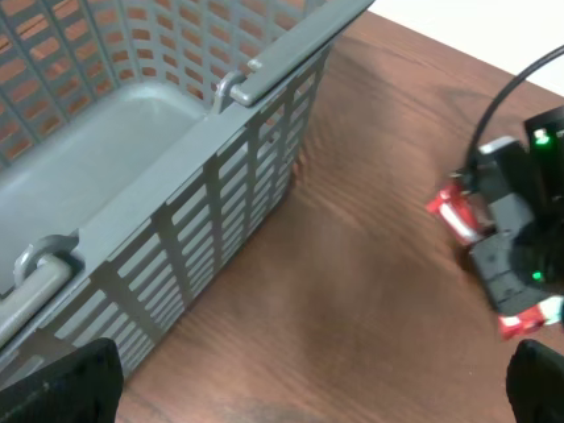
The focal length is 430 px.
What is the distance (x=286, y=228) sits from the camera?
1.522 feet

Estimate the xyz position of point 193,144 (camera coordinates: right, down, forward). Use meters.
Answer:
(-0.037, -0.028, 0.181)

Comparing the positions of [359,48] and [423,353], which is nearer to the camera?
[423,353]

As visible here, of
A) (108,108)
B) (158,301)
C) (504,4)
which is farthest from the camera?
(504,4)

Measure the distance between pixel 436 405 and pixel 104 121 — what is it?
0.454 metres

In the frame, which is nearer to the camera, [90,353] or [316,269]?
[90,353]

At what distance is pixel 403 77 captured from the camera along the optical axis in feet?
1.918

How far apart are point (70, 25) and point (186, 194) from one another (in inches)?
11.78

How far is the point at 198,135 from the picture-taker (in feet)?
0.600

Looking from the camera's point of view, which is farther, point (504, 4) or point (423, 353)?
point (504, 4)

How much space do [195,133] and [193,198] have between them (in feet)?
0.181

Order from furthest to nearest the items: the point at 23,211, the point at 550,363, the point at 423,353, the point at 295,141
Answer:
the point at 23,211 → the point at 423,353 → the point at 295,141 → the point at 550,363

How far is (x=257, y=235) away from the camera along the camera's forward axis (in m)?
0.459

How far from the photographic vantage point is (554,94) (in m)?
0.583

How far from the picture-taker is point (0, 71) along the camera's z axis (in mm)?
386

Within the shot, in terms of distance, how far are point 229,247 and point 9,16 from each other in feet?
0.857

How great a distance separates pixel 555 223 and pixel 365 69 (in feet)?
1.249

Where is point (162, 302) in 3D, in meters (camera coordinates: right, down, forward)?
(-0.083, 0.064, 0.307)

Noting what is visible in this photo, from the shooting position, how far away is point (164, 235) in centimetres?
22.7

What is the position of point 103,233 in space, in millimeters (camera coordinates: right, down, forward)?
(-64, 8, 160)

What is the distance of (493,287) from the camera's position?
12.95 inches

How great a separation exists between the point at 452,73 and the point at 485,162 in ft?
1.037

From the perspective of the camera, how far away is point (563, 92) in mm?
579
